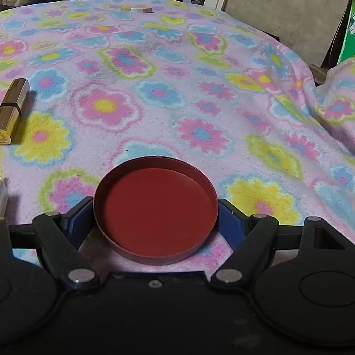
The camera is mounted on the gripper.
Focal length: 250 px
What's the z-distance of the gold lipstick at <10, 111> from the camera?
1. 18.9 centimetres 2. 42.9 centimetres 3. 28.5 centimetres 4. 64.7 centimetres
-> 1
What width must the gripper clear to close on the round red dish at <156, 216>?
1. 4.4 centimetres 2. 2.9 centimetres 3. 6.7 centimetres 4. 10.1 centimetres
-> 3
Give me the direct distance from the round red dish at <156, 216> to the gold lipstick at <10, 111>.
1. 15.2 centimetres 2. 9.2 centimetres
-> 1
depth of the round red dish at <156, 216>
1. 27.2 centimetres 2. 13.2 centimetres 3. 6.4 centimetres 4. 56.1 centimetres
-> 2
